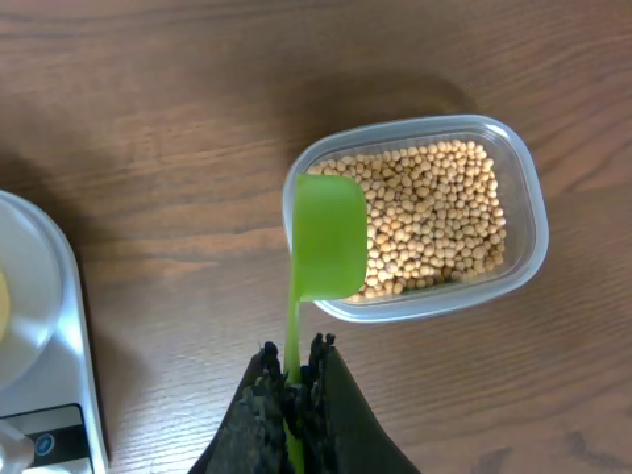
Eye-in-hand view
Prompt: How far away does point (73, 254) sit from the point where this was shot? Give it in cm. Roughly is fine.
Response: 30 cm

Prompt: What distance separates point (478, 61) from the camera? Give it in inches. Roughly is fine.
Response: 14 in

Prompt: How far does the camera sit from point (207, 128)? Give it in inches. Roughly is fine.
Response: 13 in

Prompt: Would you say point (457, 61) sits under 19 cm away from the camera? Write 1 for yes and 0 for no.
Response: 0

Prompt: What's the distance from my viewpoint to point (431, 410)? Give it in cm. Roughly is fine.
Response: 33 cm

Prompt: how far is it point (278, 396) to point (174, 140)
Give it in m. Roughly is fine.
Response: 0.29 m

